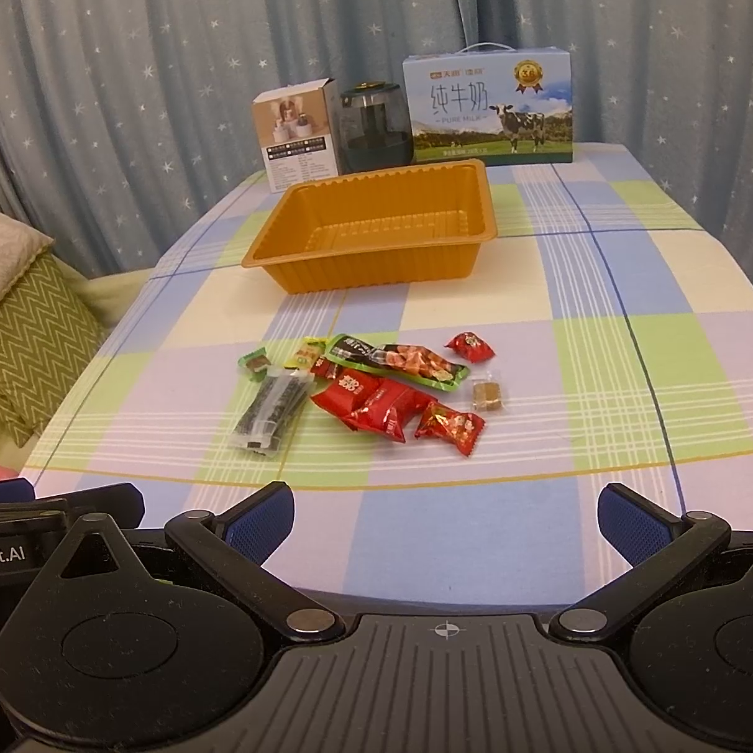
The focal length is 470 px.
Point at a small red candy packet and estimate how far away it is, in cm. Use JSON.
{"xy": [466, 345], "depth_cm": 39.7}
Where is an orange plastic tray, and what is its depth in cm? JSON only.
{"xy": [404, 224], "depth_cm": 60.4}
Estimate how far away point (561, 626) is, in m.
0.056
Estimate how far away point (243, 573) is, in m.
0.067
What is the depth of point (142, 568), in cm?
6.0
